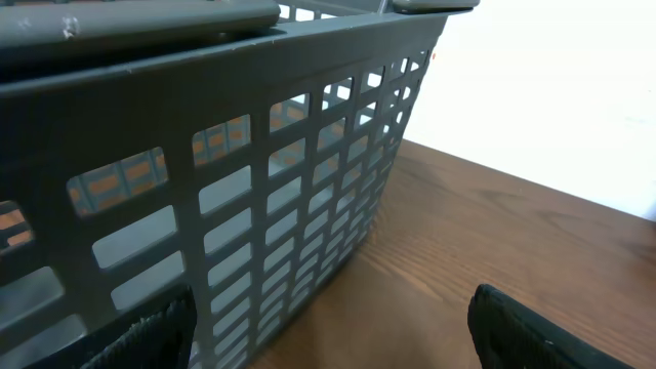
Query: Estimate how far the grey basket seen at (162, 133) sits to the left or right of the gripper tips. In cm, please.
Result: My estimate is 4.7 centimetres to the left.
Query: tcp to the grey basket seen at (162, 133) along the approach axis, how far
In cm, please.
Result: Around 2.0 centimetres forward.
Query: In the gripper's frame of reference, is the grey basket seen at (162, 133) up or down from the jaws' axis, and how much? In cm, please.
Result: Shift 4.4 centimetres up.
